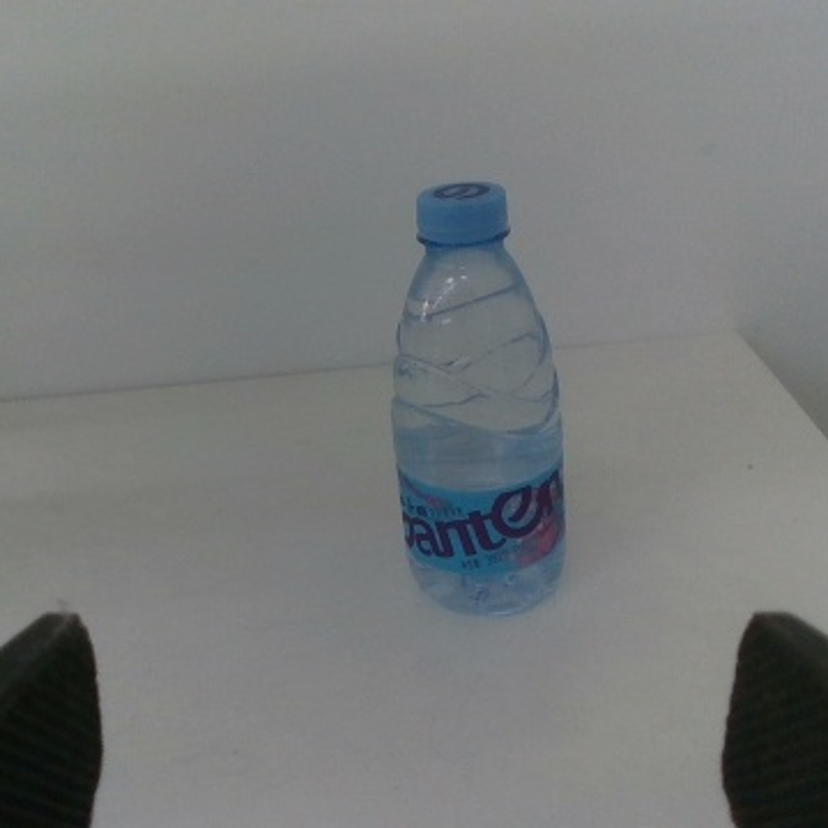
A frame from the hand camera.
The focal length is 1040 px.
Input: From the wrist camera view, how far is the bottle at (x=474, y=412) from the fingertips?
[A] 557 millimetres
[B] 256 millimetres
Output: B
